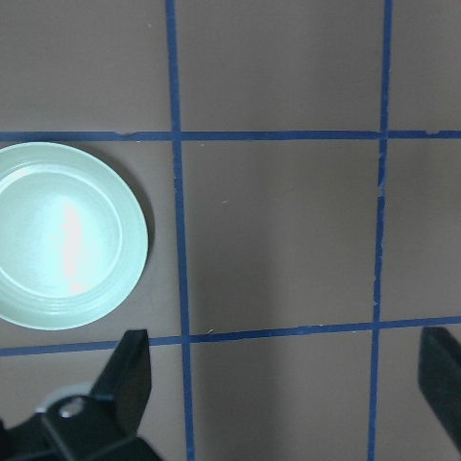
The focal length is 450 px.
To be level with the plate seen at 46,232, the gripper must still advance 31.4 cm.
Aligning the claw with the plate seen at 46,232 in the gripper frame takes 23.7 cm to the left and 3.1 cm down.
